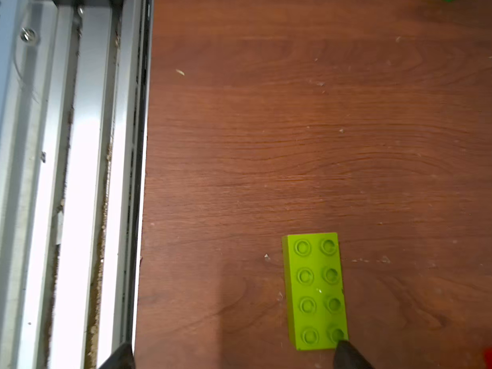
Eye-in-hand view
**Is the green square brick at <311, 252> small enough across to fit a 1.4 cm opening?**
No.

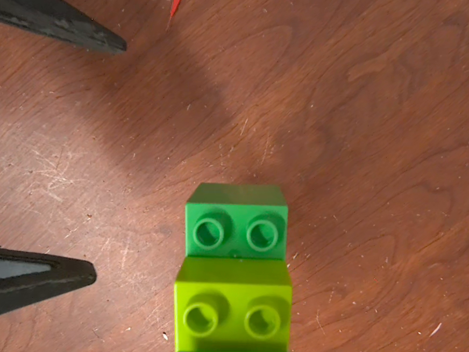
**Is the lime oblong brick at <232, 295> small enough across to fit a 2 cm opening?**
No.

